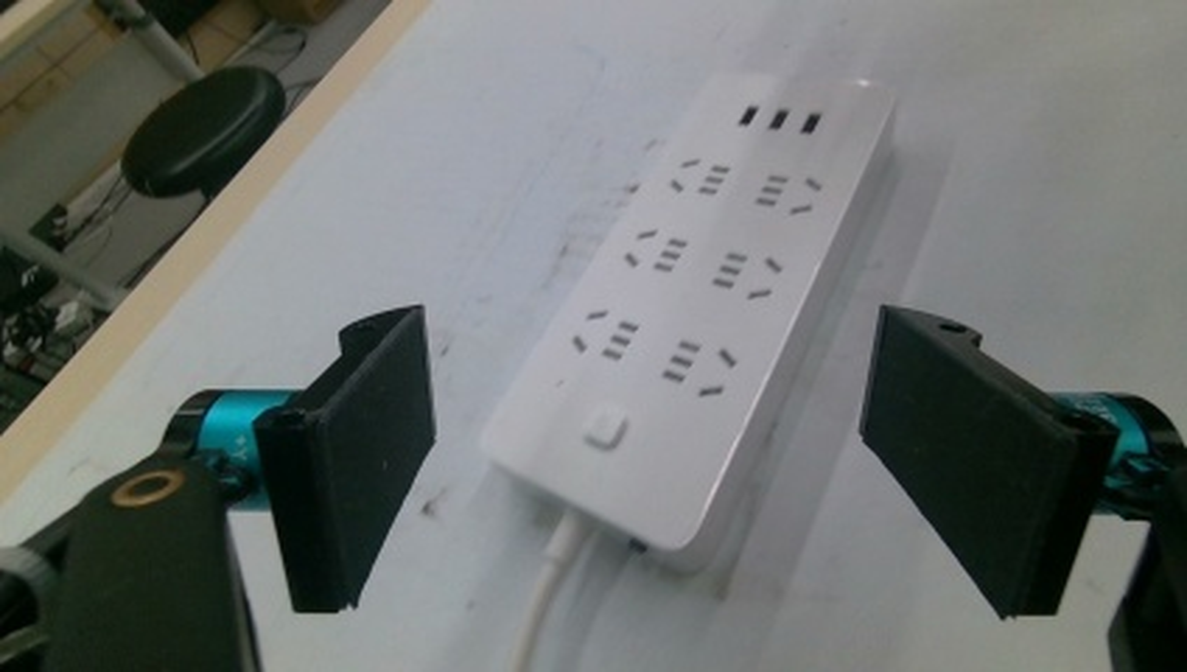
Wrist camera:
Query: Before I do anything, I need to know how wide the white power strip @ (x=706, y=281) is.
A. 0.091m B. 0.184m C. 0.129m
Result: A.
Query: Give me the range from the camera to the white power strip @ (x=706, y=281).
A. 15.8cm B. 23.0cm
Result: B.
